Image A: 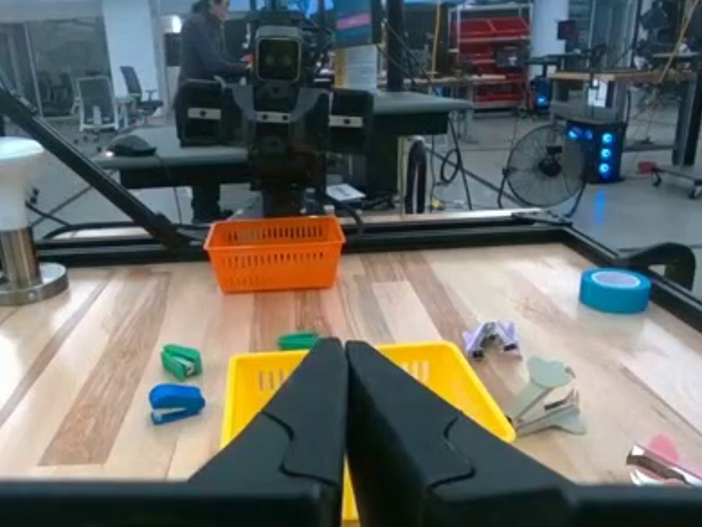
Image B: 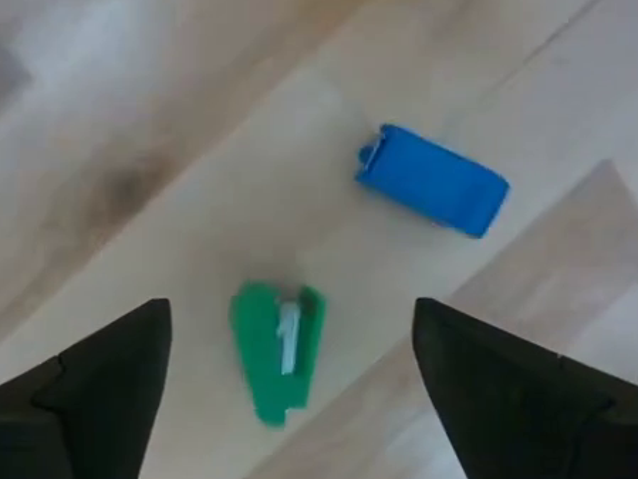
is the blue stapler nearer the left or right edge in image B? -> right
